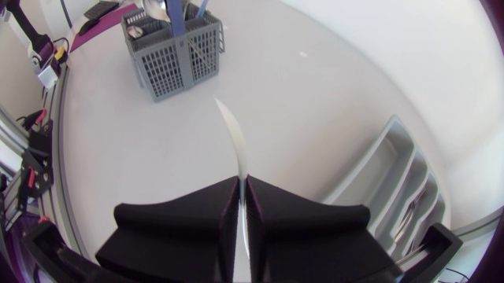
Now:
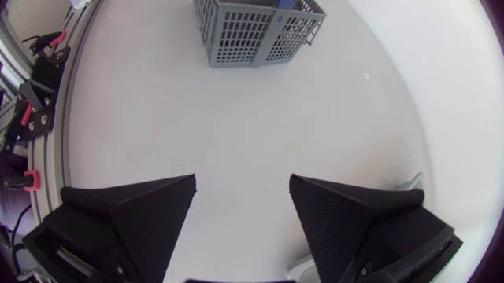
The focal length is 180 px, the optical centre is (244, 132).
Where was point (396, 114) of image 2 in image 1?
[350, 74]
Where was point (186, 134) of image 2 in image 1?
[148, 157]
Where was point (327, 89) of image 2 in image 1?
[261, 80]
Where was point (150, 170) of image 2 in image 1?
[128, 191]
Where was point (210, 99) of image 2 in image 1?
[160, 125]
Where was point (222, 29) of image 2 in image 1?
[146, 70]
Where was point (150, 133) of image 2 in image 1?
[123, 164]
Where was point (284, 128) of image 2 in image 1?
[225, 126]
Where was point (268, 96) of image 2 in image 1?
[206, 106]
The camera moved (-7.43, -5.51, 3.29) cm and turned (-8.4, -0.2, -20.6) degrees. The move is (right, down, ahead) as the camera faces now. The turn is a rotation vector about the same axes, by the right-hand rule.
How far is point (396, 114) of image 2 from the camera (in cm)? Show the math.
In image 1: (350, 74)
Lens distortion: too large to triangulate
Depth by eye ≈ 35.0 cm
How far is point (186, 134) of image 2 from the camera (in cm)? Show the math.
In image 1: (148, 157)
Lens distortion: too large to triangulate
Depth by eye ≈ 21.6 cm
